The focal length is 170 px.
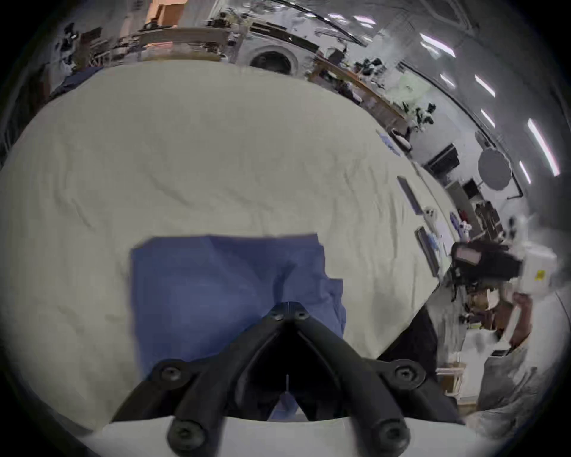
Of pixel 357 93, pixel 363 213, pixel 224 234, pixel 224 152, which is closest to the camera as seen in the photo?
pixel 224 234

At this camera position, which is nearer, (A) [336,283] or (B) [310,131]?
(A) [336,283]

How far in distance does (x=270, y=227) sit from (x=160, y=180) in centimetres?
16.9

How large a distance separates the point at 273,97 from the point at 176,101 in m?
0.298

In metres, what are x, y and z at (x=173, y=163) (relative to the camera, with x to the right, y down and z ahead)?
(-0.165, -0.096, 0.202)

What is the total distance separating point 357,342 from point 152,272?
11.22 inches

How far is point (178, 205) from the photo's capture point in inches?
7.21

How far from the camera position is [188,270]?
159 millimetres

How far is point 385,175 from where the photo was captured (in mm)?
487

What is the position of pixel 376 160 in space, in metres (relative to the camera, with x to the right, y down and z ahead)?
(0.315, -0.237, 0.507)

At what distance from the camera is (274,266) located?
202mm

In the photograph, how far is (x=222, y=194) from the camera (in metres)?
0.218

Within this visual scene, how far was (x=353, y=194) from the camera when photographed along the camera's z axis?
0.349m

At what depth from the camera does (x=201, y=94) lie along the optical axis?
1.005ft

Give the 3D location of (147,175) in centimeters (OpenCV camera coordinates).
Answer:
(-19.1, -7.3, 17.5)

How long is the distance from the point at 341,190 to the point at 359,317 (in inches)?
9.60

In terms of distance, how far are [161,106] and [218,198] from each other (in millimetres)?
288

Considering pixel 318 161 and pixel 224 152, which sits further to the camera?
pixel 318 161

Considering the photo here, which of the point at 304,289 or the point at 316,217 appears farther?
the point at 316,217

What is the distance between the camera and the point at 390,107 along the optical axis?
146.3 cm

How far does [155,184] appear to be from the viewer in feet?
0.581

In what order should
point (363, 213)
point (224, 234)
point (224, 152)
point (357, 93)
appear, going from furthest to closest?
point (357, 93)
point (363, 213)
point (224, 152)
point (224, 234)

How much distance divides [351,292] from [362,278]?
3.9 cm
